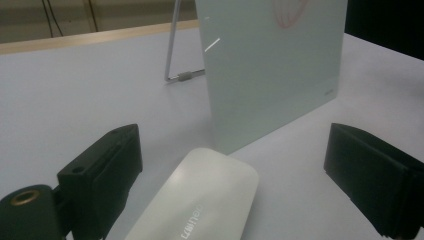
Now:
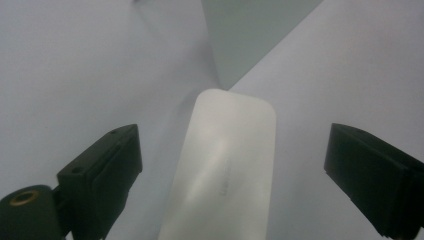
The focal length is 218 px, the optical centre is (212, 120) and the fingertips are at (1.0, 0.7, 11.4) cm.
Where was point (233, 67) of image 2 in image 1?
[230, 137]
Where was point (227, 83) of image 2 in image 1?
[222, 150]
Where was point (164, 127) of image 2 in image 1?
[154, 175]
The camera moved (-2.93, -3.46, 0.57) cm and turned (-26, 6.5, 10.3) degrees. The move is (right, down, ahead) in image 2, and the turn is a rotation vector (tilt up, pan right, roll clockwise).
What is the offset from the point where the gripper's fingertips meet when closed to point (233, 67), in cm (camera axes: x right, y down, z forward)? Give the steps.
Same point in image 1: (230, 137)
Lens distortion: small
With the camera's turn undone = (230, 137) rotated by (26, -6.5, -10.3) degrees = (199, 33)
Shift in x = 199 - 233 = -34 px
Pixels from centre = 199 - 212 = -13 px
Depth = (focal length * move right - pixels from centre * move ahead) / shift = (218 * (-2.93) - (-13) * 0.57) / (-34) = (-638.74 - (-7.41)) / (-34) = -631.33 / (-34) = 18.6 cm
Right of the camera = (x - centre x) * depth / focal length = (233 - 212) * 18.6 / 218 = 1.8 cm
Down from the camera = (y - centre y) * depth / focal length = (67 - 120) * 18.6 / 218 = -4.5 cm
From the fingertips = (right, down, depth) - fingertips = (1.8, -4.5, 18.6) - (1.0, 0.7, 11.4) = (0.8, -5.2, 7.2) cm
Would closing now pinch that exact spot? no
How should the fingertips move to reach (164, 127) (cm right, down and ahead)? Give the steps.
Same point in image 1: (154, 175)
Lens distortion: small
With the camera's turn undone = (154, 175) rotated by (26, -6.5, -10.3) degrees = (130, 87)
Shift in y = 87 - 127 = -40 px
Pixels from centre = 87 - 120 = -33 px
Depth = (focal length * move down - pixels from centre * move ahead) / shift = (218 * (-3.46) - (-33) * 0.57) / (-40) = (-754.28 - (-18.81)) / (-40) = -735.47 / (-40) = 18.4 cm
Right of the camera = (x - centre x) * depth / focal length = (164 - 212) * 18.4 / 218 = -4.1 cm
Down from the camera = (y - centre y) * depth / focal length = (127 - 120) * 18.4 / 218 = 0.6 cm
From the fingertips = (right, down, depth) - fingertips = (-4.1, 0.6, 18.4) - (1.0, 0.7, 11.4) = (-5.1, -0.1, 7.0) cm
Would closing now pinch that exact spot? no
